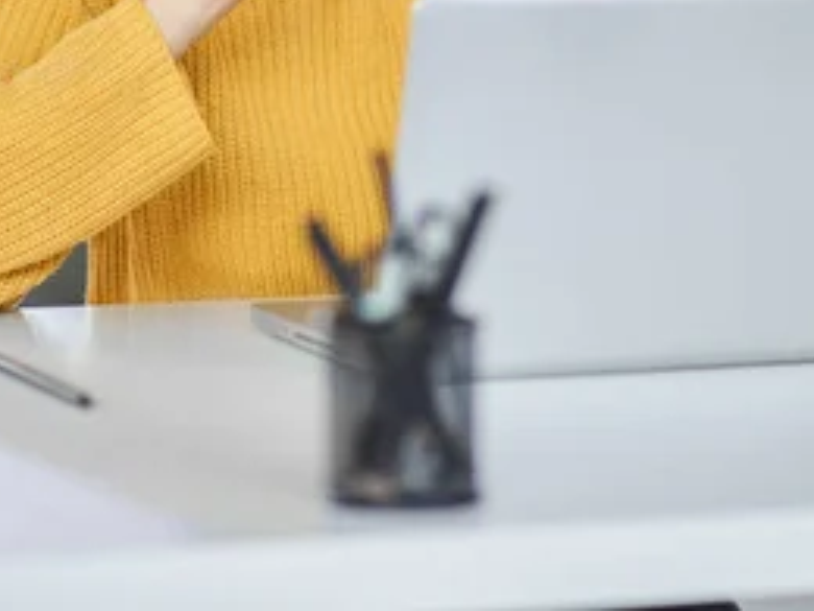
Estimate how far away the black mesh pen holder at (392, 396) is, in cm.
258.8
